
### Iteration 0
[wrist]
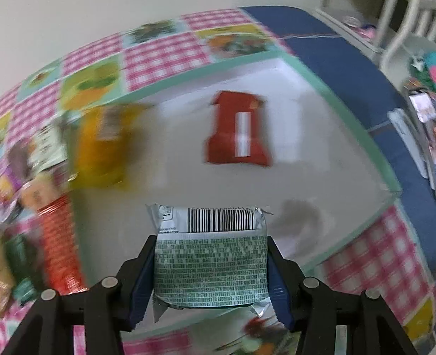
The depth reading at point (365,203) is nineteen centimetres.
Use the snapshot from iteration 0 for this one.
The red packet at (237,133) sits twenty centimetres from the camera.

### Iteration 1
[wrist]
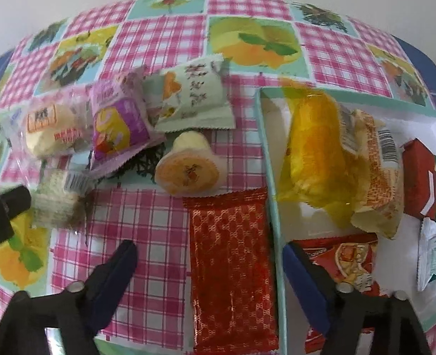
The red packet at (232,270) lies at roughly fourteen centimetres from the camera.

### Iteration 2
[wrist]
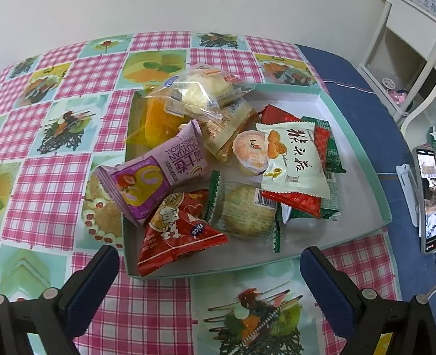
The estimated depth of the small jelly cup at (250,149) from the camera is twenty-two centimetres.
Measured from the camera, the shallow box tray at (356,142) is twenty-six centimetres away.
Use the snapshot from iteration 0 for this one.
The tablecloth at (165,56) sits twenty-nine centimetres from the camera.
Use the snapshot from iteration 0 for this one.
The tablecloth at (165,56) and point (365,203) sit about thirty-three centimetres from each other.
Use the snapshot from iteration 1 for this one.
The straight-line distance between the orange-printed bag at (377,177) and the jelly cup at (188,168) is fourteen centimetres.
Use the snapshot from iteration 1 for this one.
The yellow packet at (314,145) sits thirteen centimetres from the camera.
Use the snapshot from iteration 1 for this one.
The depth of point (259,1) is twenty-six centimetres.
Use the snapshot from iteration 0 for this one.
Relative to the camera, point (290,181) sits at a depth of twenty centimetres.
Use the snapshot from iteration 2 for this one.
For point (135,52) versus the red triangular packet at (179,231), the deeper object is point (135,52).
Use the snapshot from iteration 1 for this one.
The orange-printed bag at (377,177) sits thirteen centimetres from the camera.
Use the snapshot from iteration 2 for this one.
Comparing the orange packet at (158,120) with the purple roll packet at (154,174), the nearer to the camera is the purple roll packet.
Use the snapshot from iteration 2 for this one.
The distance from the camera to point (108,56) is thirty-five centimetres.
